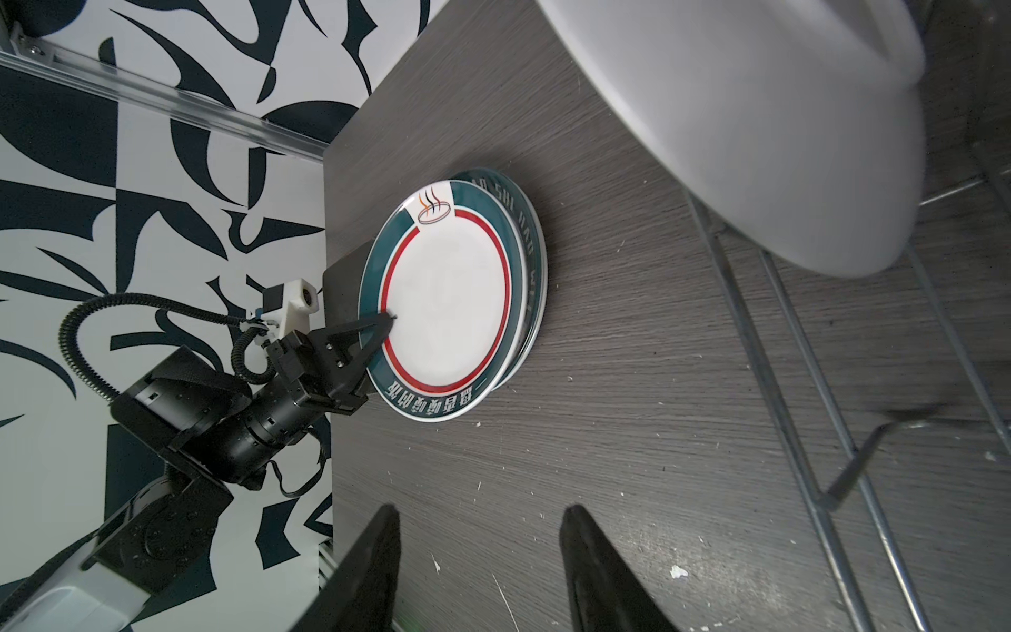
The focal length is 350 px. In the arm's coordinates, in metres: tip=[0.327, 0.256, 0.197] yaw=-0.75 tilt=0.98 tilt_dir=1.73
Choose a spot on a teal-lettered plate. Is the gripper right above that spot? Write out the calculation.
Teal-lettered plate: at (444, 275)
Going straight down, the gripper lands at: (709, 424)
Offset right in the picture: about -0.215 m
Offset up in the picture: about 0.112 m
Picture right, in the arm's axes = (cos(yaw), sin(yaw)) = (cos(-0.75), sin(-0.75)) = (0.732, -0.682)
Picture up, in the arm's axes = (-sin(yaw), cos(yaw)) = (0.682, 0.732)
Move = offset right * picture right + offset up * picture up = -0.215 * (0.732, -0.682) + 0.112 * (0.682, 0.732) = (-0.081, 0.229) m
New position = tip + move = (0.327, 0.256) + (-0.081, 0.229) = (0.246, 0.485) m
Distance to move = sqrt((-0.081)^2 + 0.229^2) = 0.243 m
Lined up (within 0.02 m)? 0.243 >= 0.02, so no
